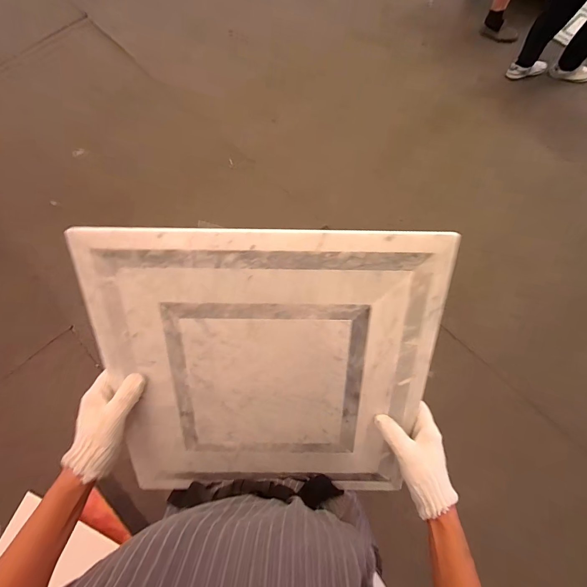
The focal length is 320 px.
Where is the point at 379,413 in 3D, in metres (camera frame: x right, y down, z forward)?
(0.114, 0.159, 0.418)

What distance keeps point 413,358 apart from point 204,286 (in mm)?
262

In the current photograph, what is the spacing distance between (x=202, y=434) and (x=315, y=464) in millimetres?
170

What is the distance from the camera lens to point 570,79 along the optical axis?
1909mm

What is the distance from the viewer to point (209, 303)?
0.352 m

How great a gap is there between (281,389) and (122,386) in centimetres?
19.5

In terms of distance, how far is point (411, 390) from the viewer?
1.330 ft

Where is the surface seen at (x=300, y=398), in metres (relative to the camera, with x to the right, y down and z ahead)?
(0.009, 0.136, 0.411)

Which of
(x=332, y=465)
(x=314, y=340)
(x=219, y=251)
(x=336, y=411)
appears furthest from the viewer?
(x=332, y=465)

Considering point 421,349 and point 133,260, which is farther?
point 421,349

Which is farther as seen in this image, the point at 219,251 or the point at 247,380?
the point at 247,380

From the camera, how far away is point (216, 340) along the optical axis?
374 millimetres

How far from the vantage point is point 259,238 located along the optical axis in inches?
12.75

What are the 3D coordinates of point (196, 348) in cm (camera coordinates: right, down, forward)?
(-11.7, 6.7, 38.0)

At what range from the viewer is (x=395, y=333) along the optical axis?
1.217 ft

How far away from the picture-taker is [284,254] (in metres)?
0.331

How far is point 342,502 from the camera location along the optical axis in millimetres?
460

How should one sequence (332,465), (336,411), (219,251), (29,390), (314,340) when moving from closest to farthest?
(219,251) < (314,340) < (336,411) < (332,465) < (29,390)

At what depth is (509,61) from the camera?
2040 millimetres

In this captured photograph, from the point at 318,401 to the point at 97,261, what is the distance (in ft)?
1.007

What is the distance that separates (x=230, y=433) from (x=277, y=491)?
0.100 m

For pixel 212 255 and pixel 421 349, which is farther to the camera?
pixel 421 349

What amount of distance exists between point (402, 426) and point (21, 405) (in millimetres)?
1945
